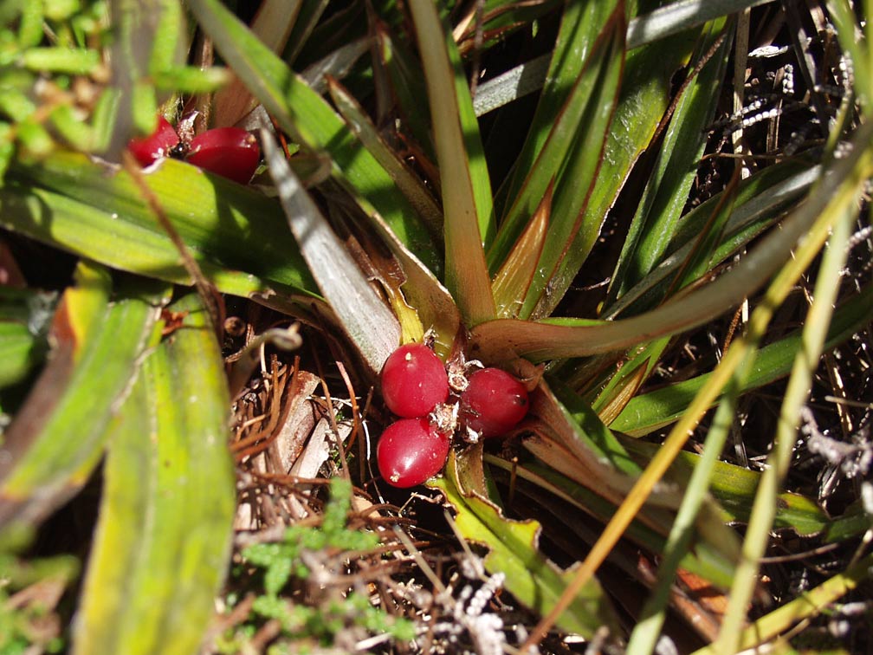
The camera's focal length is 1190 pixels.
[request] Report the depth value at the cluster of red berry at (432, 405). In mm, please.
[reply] 160 mm
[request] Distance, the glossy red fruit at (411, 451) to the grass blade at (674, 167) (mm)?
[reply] 59 mm
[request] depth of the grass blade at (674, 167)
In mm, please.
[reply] 177 mm
